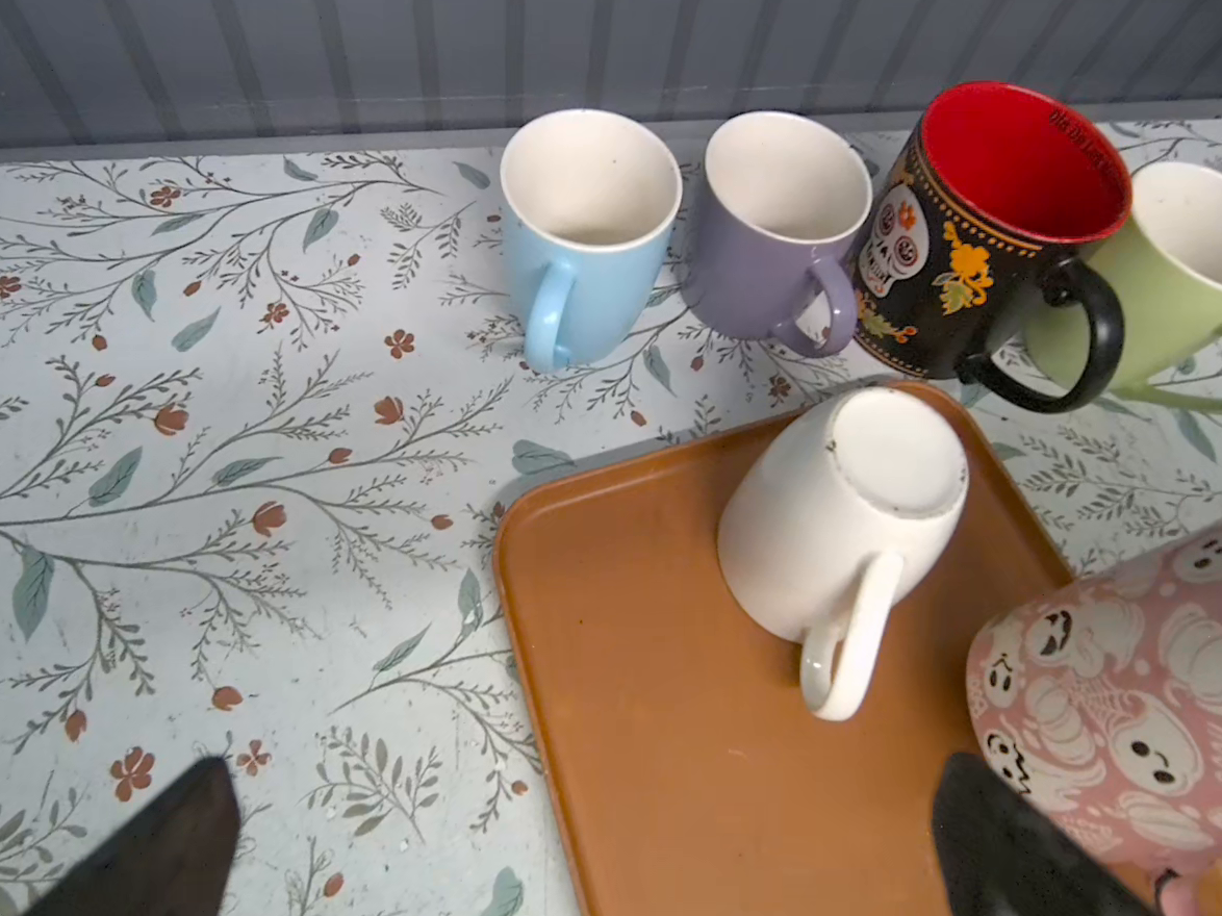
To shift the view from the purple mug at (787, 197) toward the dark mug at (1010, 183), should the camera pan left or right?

right

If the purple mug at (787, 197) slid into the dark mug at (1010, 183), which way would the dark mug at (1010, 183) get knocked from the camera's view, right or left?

right

